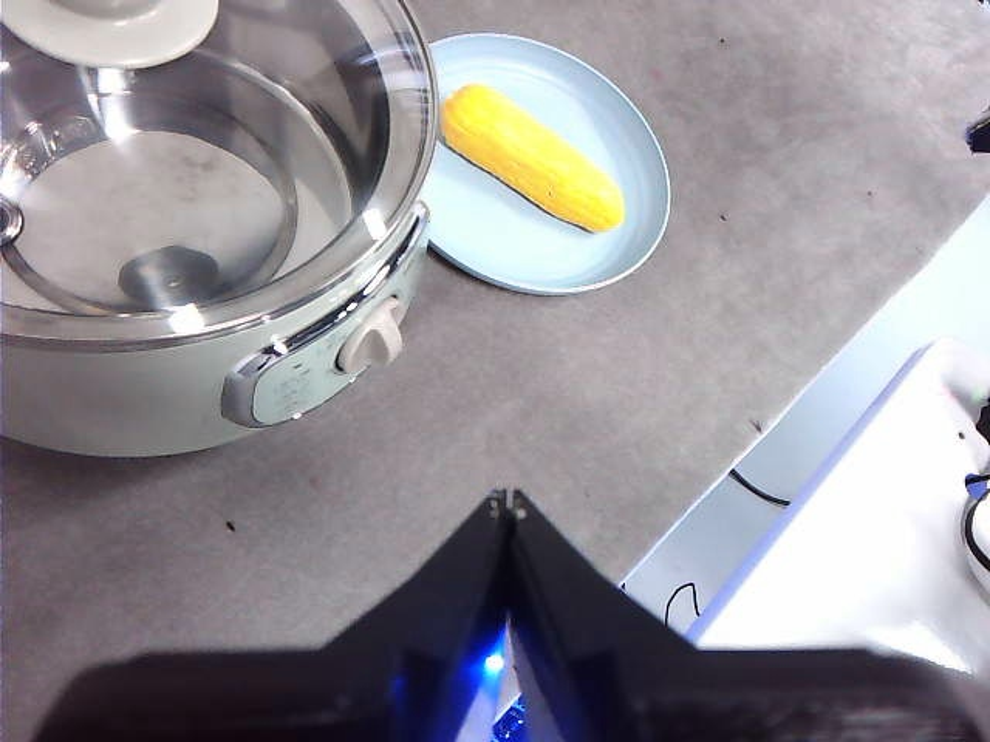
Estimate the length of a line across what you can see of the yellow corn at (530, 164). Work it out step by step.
Real span ≈ 4.3 cm
Endpoints: (513, 189), (553, 132)
Span in pixels = √((553 − 513)² + (189 − 132)²) = 70 px
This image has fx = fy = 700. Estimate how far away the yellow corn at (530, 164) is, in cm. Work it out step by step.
Depth = focal length × real span / span in pixels = 700 × 4.3 / 70 = 43.0 cm
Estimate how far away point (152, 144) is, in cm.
34.9
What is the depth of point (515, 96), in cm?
48.7
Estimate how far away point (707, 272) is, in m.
0.489
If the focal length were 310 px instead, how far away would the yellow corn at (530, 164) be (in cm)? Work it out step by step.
Depth = focal length × real span / span in pixels = 310 × 4.3 / 70 = 19.0 cm
